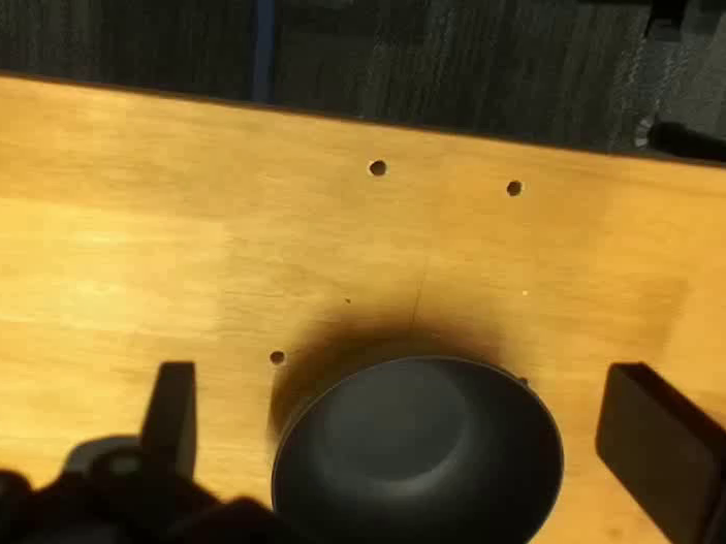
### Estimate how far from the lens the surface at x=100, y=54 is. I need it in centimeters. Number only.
115.3

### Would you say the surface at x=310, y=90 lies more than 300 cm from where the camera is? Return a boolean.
False

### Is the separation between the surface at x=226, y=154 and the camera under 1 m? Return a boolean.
True

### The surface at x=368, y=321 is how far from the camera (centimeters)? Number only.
47.7

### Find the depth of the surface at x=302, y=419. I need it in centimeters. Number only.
42.6

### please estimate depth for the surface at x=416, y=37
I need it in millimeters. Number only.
1225

